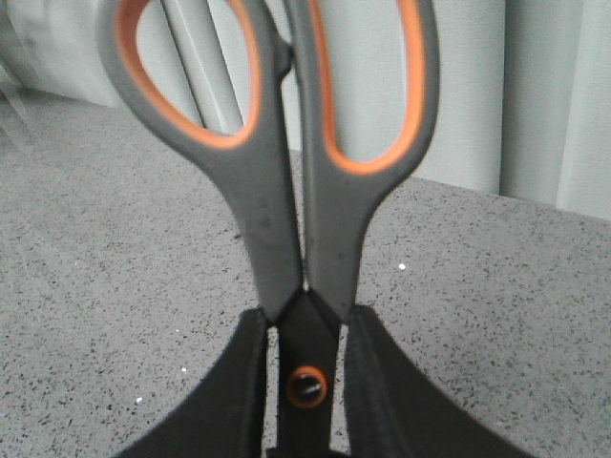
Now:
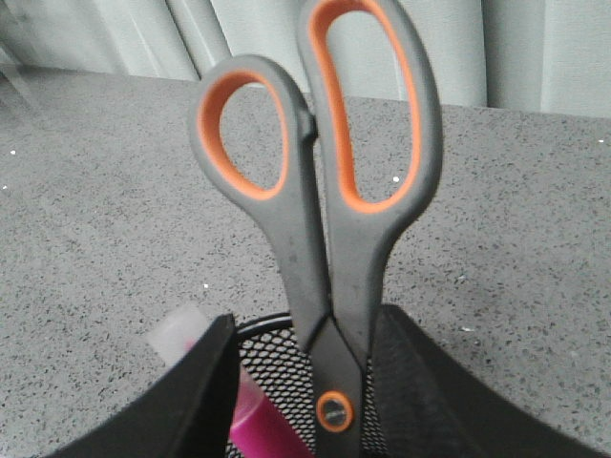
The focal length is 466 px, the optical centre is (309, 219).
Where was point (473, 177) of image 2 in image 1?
[484, 276]
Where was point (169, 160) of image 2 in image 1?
[161, 213]
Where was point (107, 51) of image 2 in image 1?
[111, 84]
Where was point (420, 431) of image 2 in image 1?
on the gripper
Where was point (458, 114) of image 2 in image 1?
[470, 200]
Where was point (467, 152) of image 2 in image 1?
[478, 244]
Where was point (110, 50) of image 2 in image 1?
hidden
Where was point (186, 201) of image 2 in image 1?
[175, 264]
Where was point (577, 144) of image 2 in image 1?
[596, 251]
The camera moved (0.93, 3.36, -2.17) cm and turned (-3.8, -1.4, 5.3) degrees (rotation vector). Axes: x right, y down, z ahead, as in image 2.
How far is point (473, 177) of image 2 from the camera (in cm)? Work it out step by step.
Match in image 1: (484, 276)
Lens distortion: small
With the camera's turn undone = (484, 276) rotated by (3.8, 1.4, -5.3) degrees = (499, 228)
Disparity in y = 228 − 177 = 51 px
Pixels from centre = 228 − 219 = 9 px
Depth = (focal length × move down − pixels from centre × move ahead) ÷ disparity = (466 × 3.36 − 9 × (-2.17)) ÷ 51 = (1565.76 − (-19.53)) ÷ 51 = 1585.29 ÷ 51 = 31.1 cm
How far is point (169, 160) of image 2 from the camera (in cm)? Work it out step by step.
Match in image 1: (161, 213)
Lens distortion: small
With the camera's turn undone = (161, 213) rotated by (3.8, 1.4, -5.3) degrees = (172, 195)
Disparity in y = 195 − 160 = 35 px
Pixels from centre = 195 − 219 = -24 px
Depth = (focal length × move down − pixels from centre × move ahead) ÷ disparity = (466 × 3.36 − (-24) × (-2.17)) ÷ 35 = (1565.76 − 52.08) ÷ 35 = 1513.68 ÷ 35 = 43.2 cm
